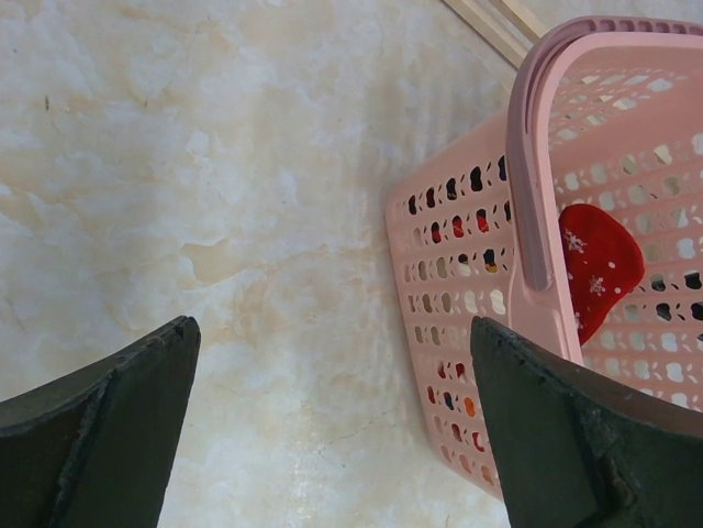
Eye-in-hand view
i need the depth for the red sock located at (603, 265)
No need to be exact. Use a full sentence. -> The red sock located at (603, 265) has a depth from the camera of 0.36 m.
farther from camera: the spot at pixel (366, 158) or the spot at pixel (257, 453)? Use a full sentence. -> Comparing the spot at pixel (366, 158) with the spot at pixel (257, 453), the object at greater depth is the spot at pixel (366, 158).
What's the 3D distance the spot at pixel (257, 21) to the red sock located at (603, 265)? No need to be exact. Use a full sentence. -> The distance from the spot at pixel (257, 21) to the red sock located at (603, 265) is 0.31 m.
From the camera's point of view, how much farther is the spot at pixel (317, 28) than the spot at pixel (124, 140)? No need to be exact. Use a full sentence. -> The depth gap between the spot at pixel (124, 140) and the farther spot at pixel (317, 28) is 0.07 m.
